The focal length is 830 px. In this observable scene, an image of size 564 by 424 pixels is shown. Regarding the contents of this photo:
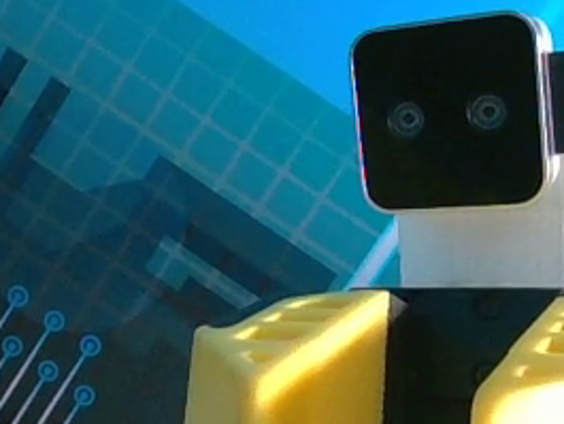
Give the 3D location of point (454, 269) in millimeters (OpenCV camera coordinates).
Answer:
(40, 13, 191)

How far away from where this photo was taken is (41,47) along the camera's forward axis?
2.223 ft

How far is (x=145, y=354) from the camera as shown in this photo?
69.2cm

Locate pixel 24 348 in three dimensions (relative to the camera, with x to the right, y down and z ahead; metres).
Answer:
(-0.216, 0.115, 0.704)

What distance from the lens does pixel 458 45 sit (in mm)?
181

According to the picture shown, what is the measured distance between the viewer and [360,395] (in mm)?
145

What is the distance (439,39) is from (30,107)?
558 millimetres

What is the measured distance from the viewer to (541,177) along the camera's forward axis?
0.584 feet

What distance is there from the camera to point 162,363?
69.2 cm

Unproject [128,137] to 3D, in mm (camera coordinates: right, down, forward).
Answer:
(-124, -60, 677)

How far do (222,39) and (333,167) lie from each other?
0.440 ft

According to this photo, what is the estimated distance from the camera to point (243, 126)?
2.182 ft

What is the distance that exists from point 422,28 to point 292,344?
0.088m

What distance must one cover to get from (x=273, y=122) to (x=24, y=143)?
0.207 metres

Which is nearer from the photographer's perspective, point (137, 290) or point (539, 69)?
point (539, 69)

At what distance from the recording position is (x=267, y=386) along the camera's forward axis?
110 mm

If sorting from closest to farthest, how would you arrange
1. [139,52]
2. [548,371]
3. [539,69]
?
[548,371] → [539,69] → [139,52]

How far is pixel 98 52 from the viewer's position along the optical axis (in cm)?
67.2

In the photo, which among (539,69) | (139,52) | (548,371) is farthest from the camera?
(139,52)

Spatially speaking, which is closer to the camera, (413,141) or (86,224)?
(413,141)

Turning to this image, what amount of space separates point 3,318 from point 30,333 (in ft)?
0.088

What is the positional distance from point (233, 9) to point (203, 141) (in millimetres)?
107

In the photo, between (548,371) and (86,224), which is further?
(86,224)
